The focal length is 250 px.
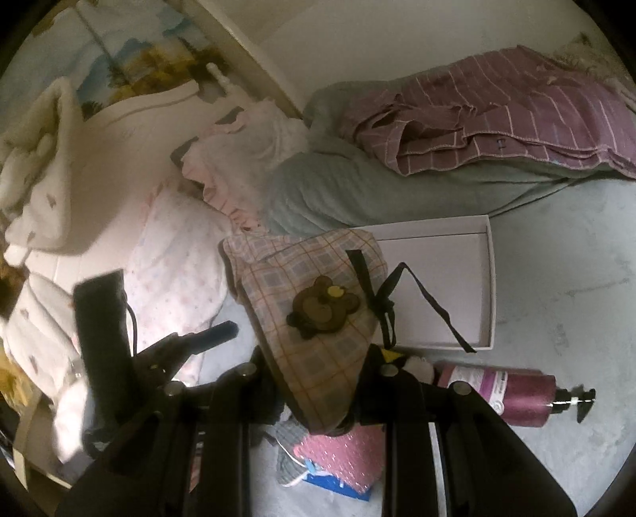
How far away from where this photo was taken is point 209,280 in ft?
2.141

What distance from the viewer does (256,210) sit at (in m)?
0.808

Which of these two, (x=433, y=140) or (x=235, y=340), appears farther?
(x=235, y=340)

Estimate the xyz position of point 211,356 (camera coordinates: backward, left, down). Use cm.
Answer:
(-52.3, 25.2, 22.7)

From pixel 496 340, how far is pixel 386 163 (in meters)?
0.319

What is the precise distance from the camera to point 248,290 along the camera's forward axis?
0.100 meters

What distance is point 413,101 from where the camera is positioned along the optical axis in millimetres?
592

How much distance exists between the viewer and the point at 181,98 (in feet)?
2.495

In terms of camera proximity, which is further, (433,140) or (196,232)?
(196,232)

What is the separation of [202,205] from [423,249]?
69.5 cm

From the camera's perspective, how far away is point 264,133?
0.927m

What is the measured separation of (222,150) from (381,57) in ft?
2.599

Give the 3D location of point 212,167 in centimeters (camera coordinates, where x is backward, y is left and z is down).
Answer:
(-71.7, 34.4, -31.7)

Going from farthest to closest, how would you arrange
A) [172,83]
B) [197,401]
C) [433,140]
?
[172,83]
[433,140]
[197,401]

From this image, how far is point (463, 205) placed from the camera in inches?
12.67

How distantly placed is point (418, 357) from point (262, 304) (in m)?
0.240

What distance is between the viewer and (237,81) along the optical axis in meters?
0.978

